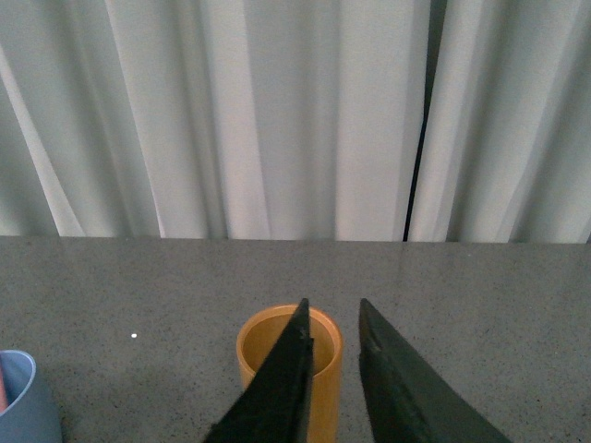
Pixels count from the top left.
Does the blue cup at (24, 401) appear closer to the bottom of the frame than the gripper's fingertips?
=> Yes.
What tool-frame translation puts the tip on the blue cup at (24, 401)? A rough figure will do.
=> It needs 217 mm to the left, 187 mm down and 99 mm forward.
